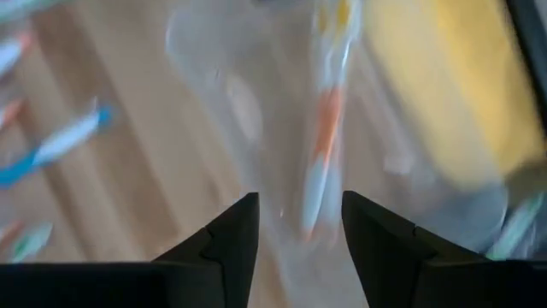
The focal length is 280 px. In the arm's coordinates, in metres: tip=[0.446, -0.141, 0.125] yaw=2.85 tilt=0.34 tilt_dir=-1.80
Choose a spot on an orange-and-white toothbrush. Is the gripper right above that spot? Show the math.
Orange-and-white toothbrush: at (323, 162)
Spot straight below the gripper: (295, 172)
Gap right in the image ≈ 0.025 m
Gap up in the image ≈ 0.008 m
Image right, in the arm's axes = (cos(yaw), sin(yaw)) = (cos(2.85), sin(2.85)) = (-0.958, 0.287)
Image up, in the arm's axes = (-sin(yaw), cos(yaw)) = (-0.287, -0.958)
Move = gap right × image right + gap up × image up = 0.025 × (-0.958, 0.287) + 0.008 × (-0.287, -0.958) = (-0.026, 0.000) m
Goal = tip + move = (0.446, -0.141) + (-0.026, 0.000) = (0.420, -0.141) m
Length of the move = √((-0.026)² + 0.000²) = 0.026 m
Lined up (within 0.02 m)? 0.026 ≥ 0.02, so no
